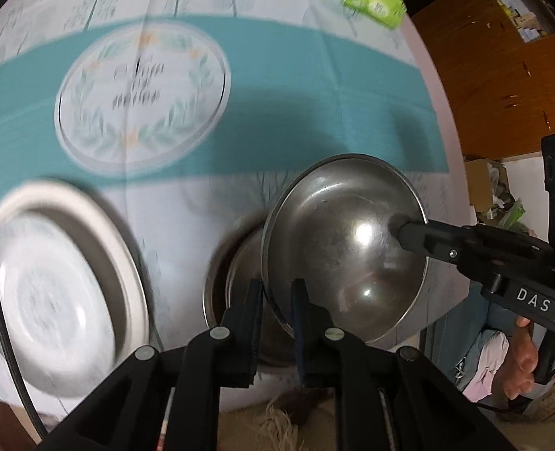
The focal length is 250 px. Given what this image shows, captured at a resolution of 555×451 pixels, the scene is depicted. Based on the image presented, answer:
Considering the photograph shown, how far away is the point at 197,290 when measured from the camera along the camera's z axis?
214 millimetres

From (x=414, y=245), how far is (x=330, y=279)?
5.8cm

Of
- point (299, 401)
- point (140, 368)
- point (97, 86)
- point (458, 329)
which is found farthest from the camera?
point (458, 329)

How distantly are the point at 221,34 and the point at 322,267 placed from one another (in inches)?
11.33

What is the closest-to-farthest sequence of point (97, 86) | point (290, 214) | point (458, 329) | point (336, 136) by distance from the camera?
point (290, 214)
point (97, 86)
point (336, 136)
point (458, 329)

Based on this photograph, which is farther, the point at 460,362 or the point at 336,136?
the point at 460,362

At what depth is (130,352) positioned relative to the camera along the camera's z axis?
171mm

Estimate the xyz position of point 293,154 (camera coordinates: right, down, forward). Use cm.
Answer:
(1.7, -7.6, 25.4)

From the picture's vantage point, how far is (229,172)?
0.229 meters

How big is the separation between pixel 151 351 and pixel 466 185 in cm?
57.2

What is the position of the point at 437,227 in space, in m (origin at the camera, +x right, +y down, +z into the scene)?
(0.099, 0.001, 0.128)

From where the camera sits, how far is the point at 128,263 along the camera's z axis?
0.176 m

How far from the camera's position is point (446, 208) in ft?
1.186

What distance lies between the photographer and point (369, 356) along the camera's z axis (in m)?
0.069

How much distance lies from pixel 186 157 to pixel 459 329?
1.586 m

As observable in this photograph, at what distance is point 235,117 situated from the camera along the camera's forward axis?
0.232 metres

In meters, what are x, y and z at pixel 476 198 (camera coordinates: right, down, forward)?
(1.238, -0.166, 1.144)

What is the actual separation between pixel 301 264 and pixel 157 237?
139 millimetres

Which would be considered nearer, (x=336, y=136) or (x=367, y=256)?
(x=367, y=256)

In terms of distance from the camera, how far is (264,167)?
0.795 ft

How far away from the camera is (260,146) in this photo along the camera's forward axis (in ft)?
0.791

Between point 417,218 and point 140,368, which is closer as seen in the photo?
point 140,368

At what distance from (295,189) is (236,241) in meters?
0.069
